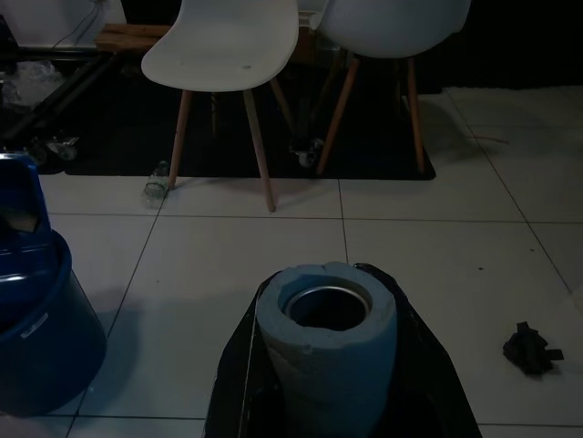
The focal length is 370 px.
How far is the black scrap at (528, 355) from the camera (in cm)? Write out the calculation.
Real size ≈ 8.6 cm
Edge pixels: (518, 368), (543, 337)
Size in the image = √((543 − 518)² + (368 − 337)²) = 40 px
Depth = focal length × real size ÷ size in the image = 370 × 8.6 ÷ 40 = 79.5 cm
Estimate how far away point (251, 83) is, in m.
0.902
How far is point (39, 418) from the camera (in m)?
0.767
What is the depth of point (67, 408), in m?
0.780
